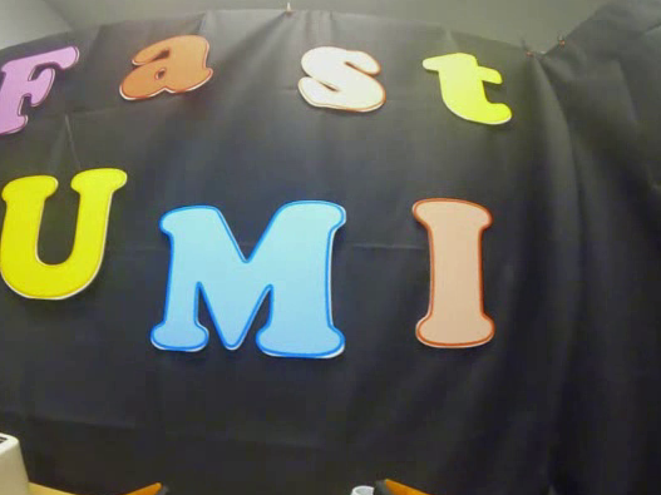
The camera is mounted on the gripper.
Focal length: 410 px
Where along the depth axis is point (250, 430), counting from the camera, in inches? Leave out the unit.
24.3
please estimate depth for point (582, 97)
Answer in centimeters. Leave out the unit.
81.1
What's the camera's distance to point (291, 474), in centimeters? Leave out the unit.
59.9
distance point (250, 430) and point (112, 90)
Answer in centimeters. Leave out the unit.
87.7
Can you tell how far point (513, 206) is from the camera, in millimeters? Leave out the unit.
764
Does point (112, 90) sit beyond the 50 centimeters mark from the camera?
Yes
